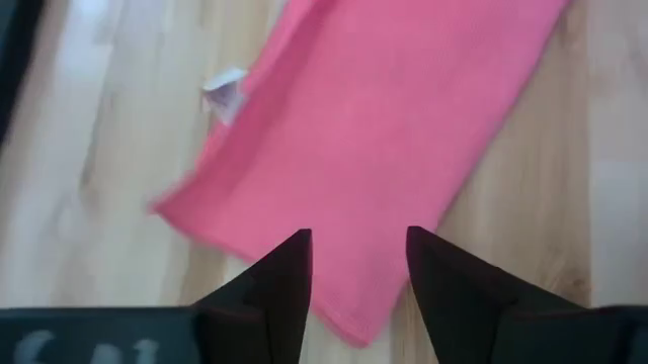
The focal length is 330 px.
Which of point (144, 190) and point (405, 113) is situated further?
point (144, 190)

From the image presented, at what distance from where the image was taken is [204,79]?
0.711ft

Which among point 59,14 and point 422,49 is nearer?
point 422,49

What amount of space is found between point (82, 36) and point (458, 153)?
299 millimetres

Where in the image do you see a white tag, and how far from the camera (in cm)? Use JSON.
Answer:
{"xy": [225, 93], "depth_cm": 20.8}

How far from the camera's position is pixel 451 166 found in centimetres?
15.9

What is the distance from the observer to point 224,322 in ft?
0.132

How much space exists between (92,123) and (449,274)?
268 millimetres

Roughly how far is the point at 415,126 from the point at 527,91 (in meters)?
0.054

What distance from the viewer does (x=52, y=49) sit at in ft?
0.886

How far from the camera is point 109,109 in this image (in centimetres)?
23.7

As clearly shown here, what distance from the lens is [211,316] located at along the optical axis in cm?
3.7

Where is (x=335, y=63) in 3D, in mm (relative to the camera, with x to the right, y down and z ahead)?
(5, -71, 189)

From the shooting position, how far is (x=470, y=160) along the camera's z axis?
0.157 m

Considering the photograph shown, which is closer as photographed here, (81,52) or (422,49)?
(422,49)

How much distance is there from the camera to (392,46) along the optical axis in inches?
7.08

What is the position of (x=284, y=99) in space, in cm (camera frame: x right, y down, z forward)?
(-2.5, -5.1, 19.4)
